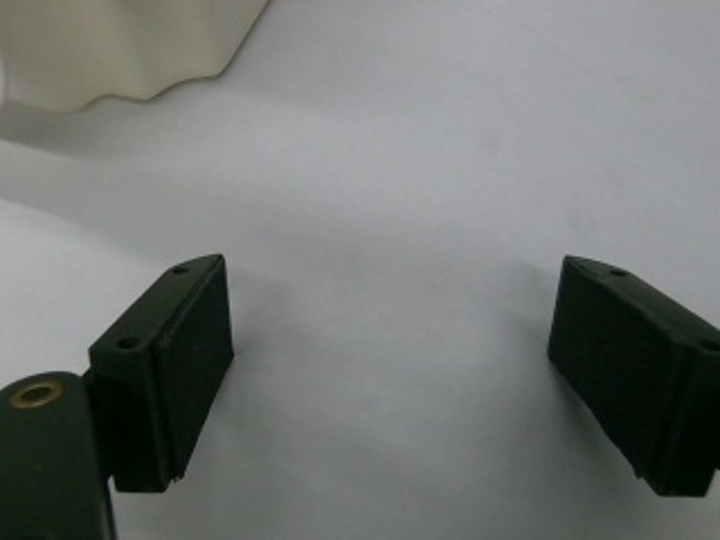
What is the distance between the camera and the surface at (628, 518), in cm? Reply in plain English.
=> The distance between the lens and the surface at (628, 518) is 8.2 centimeters.
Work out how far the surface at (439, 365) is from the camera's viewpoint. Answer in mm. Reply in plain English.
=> The surface at (439, 365) appears at a camera distance of 101 millimeters.
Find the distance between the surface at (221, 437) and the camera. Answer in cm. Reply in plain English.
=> Along the camera's viewing axis, the surface at (221, 437) is 8.4 centimeters out.
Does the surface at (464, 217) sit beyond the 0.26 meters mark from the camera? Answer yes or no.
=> no
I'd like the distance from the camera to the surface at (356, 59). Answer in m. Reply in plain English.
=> Along the camera's viewing axis, the surface at (356, 59) is 0.147 meters out.
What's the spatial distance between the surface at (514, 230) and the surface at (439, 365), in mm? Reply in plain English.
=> The distance separating the surface at (514, 230) and the surface at (439, 365) is roughly 41 millimeters.
